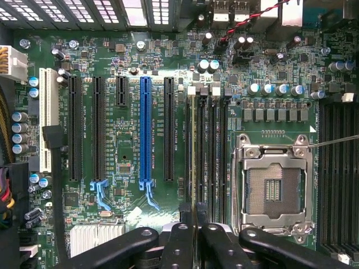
What's the straight distance from the spot at 14,258 over to the empty silver processor socket located at 275,187? Measure in cm. Roughly is fine. The distance is about 22 centimetres.
What's the straight distance from the spot at 278,182 over to the spot at 213,15? Measure in cm. Roughly is fine. The distance is about 16 centimetres.
What's the straight distance from the spot at 307,186 over to the spot at 129,87? Measure in cm. Roughly is fine. The distance is about 19 centimetres.
What's the straight distance from the spot at 357,108 over to the spot at 177,192? Measure in cm. Roughly is fine. The distance is about 19 centimetres.
How far away does the spot at 278,182 sit from the point where this was shot? Measure in cm. Roughly is fine. Roughly 20 centimetres from the viewpoint.
